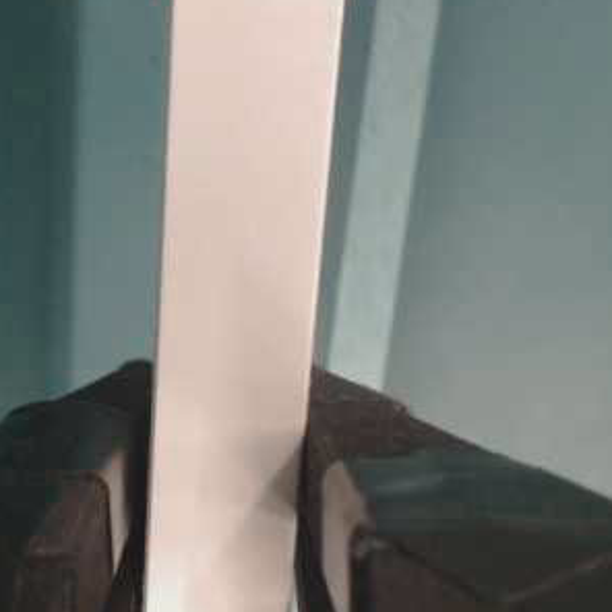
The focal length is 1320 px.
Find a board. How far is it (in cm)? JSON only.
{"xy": [257, 112], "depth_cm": 11.8}
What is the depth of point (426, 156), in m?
0.263
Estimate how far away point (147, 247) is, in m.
0.268
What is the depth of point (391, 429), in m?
0.122
